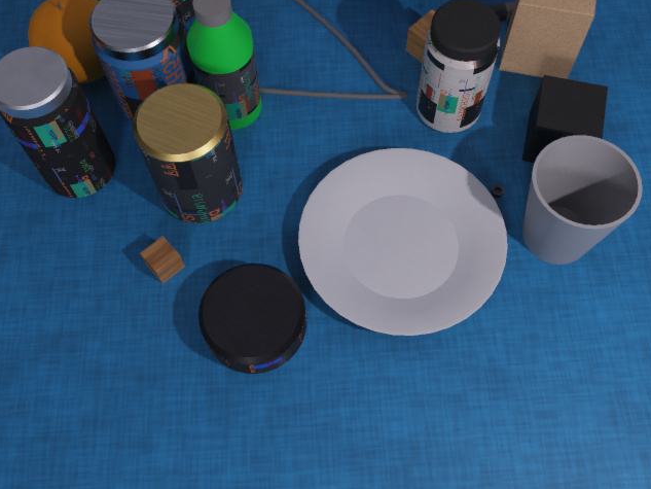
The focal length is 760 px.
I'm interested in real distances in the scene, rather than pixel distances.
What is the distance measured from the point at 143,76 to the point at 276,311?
23.2 cm

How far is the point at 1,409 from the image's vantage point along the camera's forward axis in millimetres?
600

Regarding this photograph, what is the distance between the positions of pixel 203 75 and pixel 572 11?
12.69 inches

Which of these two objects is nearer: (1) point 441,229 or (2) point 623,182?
(2) point 623,182

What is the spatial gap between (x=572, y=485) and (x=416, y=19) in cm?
46.5

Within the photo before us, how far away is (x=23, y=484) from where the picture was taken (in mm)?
575

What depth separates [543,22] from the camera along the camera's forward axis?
2.191 feet

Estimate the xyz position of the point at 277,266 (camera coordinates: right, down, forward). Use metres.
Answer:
(-0.042, 0.019, 0.650)

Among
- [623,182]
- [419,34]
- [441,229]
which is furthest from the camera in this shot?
[419,34]

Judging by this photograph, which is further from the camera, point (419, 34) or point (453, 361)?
point (419, 34)

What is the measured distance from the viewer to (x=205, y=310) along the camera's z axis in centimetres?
59.6

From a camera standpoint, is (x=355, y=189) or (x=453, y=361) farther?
(x=355, y=189)

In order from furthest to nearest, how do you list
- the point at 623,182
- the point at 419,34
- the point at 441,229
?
the point at 419,34
the point at 441,229
the point at 623,182

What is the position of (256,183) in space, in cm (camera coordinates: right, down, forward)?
(-6.3, -5.5, 68.6)

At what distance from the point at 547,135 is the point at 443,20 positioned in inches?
5.30

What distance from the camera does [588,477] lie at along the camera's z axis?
0.571 metres

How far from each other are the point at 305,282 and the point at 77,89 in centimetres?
24.0

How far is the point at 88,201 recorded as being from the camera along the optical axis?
0.681 metres

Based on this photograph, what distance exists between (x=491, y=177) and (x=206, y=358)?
29.9 cm

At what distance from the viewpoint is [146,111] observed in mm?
588

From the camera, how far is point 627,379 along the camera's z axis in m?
0.603

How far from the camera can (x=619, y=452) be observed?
1.898 feet

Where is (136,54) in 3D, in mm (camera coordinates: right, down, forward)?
(-156, -156, 621)
